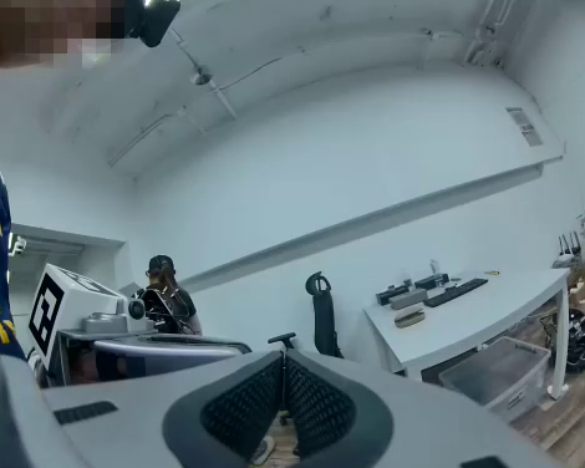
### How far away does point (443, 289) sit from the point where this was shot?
1.09 m.

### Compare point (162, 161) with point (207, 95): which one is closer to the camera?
Point (207, 95).

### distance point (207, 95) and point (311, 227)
1.72 m.

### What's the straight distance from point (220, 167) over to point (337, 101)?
1.36 m.

